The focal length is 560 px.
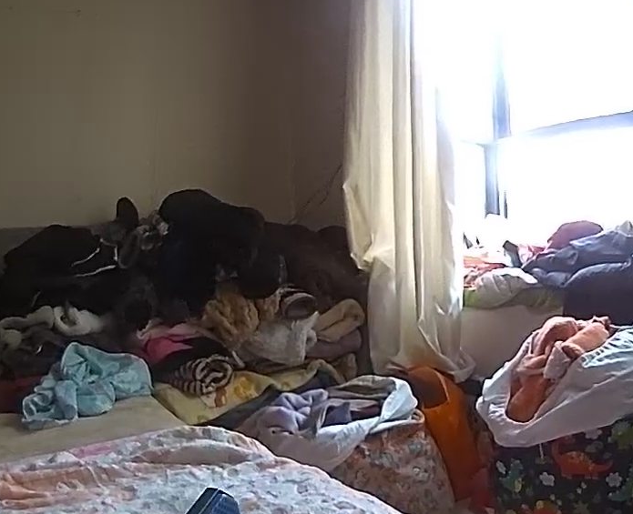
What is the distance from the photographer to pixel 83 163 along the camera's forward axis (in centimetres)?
246.7

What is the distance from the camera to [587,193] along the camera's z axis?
7.584 ft

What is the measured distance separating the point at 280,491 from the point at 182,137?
7.751 feet

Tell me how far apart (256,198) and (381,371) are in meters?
1.272

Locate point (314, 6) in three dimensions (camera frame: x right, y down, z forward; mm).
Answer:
(-84, -1400, 2930)

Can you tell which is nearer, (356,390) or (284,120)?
(356,390)

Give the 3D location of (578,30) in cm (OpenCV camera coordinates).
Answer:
(119.1, -116.2, 236.6)

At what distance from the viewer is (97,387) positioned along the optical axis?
141.7cm

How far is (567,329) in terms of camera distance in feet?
4.100

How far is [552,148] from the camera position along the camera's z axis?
97.64 inches

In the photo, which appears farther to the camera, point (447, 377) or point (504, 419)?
point (447, 377)

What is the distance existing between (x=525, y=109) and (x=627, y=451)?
2.063m

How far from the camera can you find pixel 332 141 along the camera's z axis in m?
2.666

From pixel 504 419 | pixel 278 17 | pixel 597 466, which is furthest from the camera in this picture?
pixel 278 17

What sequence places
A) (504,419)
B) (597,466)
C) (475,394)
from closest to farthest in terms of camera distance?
(597,466), (504,419), (475,394)

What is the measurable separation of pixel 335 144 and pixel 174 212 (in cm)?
92.4

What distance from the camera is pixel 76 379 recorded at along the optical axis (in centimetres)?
145.5

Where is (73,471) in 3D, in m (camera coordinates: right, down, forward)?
(-0.391, 0.300, 0.756)

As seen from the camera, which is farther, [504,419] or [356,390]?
[356,390]

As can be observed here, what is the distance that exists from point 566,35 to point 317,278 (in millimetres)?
1723

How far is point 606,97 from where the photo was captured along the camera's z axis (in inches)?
88.03

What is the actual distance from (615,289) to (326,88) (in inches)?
71.97

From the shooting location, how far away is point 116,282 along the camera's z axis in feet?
6.203
